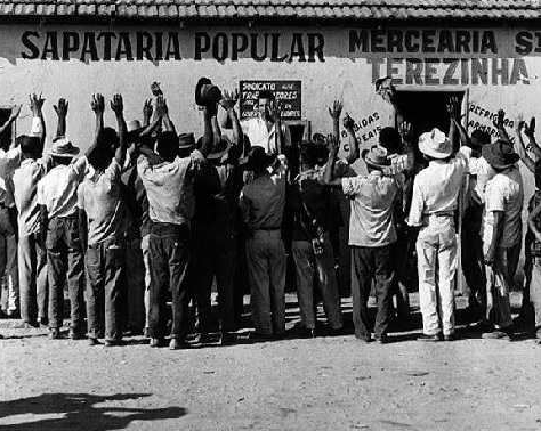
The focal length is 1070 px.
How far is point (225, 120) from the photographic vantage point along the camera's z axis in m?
13.5

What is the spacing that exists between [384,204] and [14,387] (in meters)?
3.93

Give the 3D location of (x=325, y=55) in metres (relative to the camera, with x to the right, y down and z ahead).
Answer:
(0.72, -2.08, 13.92)

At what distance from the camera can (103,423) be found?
296 inches

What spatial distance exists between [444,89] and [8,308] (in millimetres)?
6200

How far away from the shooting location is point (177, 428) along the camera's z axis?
24.3 ft

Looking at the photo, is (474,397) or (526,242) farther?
(526,242)

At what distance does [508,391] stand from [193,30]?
7.19 meters

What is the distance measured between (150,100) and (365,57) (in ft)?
10.2

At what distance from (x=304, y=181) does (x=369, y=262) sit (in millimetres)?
1054

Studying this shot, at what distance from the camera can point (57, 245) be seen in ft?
34.8

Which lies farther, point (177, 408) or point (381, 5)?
point (381, 5)

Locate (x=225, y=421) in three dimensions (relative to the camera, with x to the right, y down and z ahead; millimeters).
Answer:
(-320, 1460, 7616)

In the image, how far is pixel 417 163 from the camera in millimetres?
11374

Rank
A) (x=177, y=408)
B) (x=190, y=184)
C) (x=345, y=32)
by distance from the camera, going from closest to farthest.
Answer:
1. (x=177, y=408)
2. (x=190, y=184)
3. (x=345, y=32)

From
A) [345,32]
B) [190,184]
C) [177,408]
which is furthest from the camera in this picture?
[345,32]

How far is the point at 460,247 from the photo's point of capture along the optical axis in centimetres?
1133

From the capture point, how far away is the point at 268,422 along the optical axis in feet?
24.9

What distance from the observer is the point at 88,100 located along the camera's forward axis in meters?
13.7

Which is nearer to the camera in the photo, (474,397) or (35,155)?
(474,397)

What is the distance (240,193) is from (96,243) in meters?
1.52

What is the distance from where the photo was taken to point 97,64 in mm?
13752

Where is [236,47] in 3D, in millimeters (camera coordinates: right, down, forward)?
(-434, -2171, 13838)
